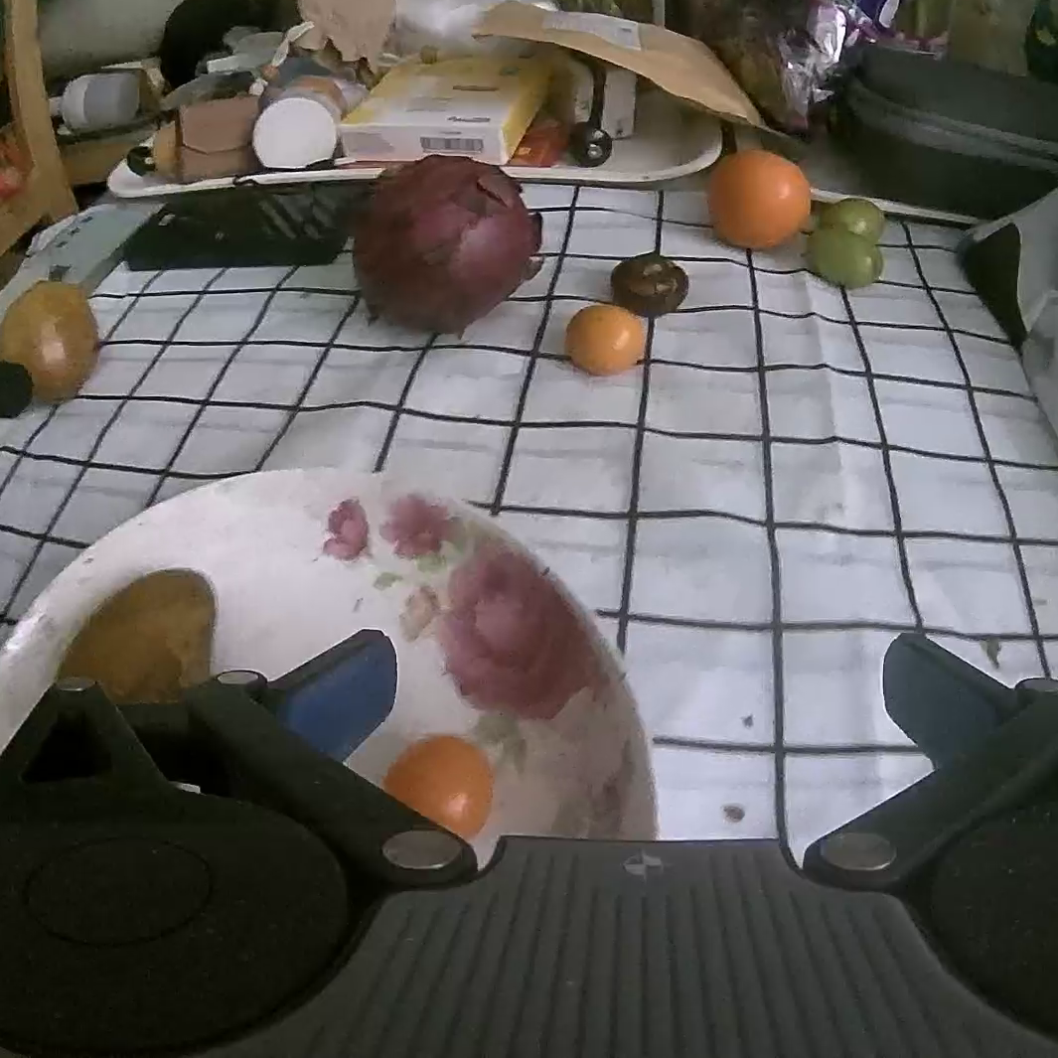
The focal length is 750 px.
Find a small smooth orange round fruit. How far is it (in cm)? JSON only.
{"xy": [759, 195], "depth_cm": 34.0}
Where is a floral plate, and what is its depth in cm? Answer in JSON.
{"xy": [306, 557], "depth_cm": 21.6}
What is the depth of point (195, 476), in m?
0.253
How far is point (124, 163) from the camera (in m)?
0.421
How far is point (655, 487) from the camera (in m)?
0.259
